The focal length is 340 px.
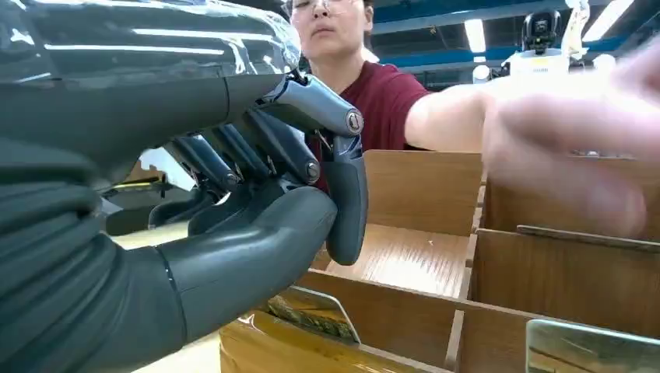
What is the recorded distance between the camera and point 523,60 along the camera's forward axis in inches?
74.94

